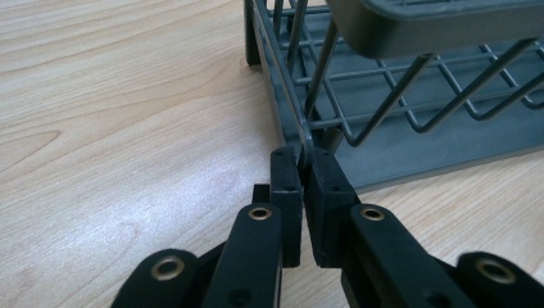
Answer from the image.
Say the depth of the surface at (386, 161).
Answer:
Somewhere near 13 centimetres.
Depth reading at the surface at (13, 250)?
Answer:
12 centimetres or so.
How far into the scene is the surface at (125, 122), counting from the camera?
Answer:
About 15 centimetres from the camera.
